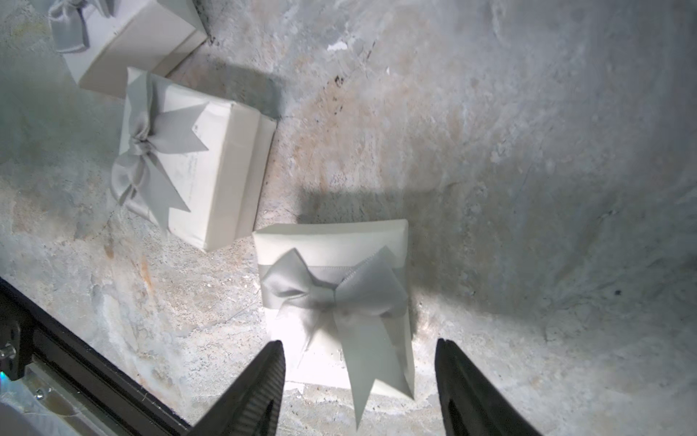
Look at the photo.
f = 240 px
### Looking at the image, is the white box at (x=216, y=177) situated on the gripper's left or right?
Left

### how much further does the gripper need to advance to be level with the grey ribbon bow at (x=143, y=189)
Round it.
0.06 meters

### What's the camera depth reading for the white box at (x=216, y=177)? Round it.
0.12 meters

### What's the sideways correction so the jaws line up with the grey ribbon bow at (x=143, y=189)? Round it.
0.11 meters left

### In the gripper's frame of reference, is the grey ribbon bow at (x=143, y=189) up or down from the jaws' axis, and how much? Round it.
0.04 meters up

